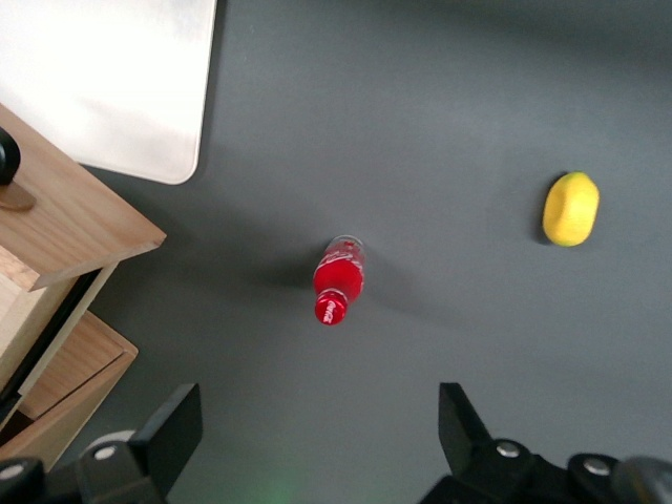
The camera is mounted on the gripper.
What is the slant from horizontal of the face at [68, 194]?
84°
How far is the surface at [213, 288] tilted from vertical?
90°
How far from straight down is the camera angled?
16°
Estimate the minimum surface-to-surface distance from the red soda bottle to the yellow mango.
21.3 cm
